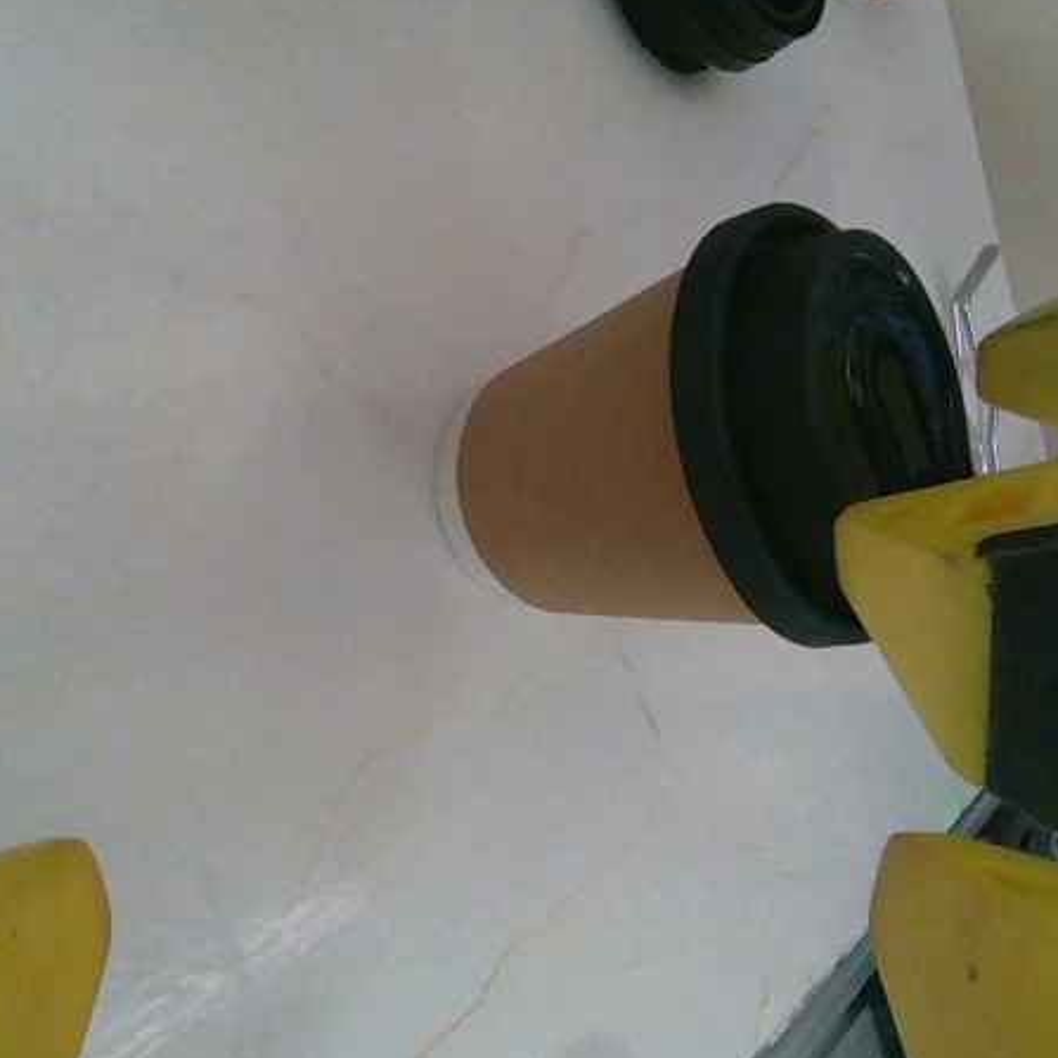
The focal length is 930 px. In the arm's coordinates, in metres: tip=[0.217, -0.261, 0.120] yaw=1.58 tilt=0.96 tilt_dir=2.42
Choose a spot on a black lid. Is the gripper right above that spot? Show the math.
Black lid: pixel (815, 386)
Spot straight below the gripper: (92, 823)
Gap right in the image ~ 0.075 m
Gap up in the image ~ 0.071 m
Image right, in the arm's axes = (cos(yaw), sin(yaw)) = (cos(1.58), sin(1.58)) = (-0.009, 1.000)
Image up, in the arm's axes = (-sin(yaw), cos(yaw)) = (-1.000, -0.009)
Move = gap right * image right + gap up * image up = 0.075 * (-0.009, 1.000) + 0.071 * (-1.000, -0.009) = (-0.072, 0.074) m
New position = tip + move = (0.217, -0.261) + (-0.072, 0.074) = (0.145, -0.187) m
Distance to move = sqrt((-0.072)**2 + 0.074**2) = 0.103 m
Lined up (within 0.02 m)? 0.103 >= 0.02, so no
